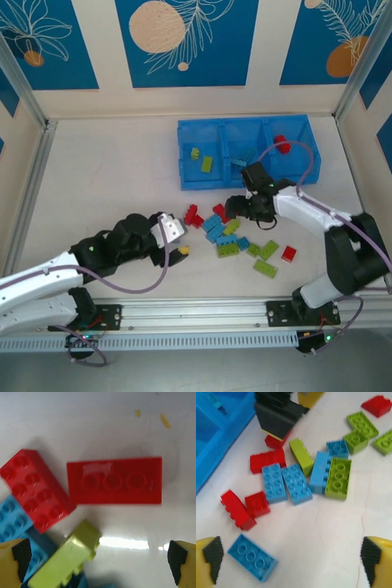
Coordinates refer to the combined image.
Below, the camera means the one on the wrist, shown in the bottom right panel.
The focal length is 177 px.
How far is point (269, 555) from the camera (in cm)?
22.7
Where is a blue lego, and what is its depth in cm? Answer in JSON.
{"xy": [252, 556], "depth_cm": 23.4}
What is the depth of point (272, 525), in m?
0.271
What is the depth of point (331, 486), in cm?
27.0
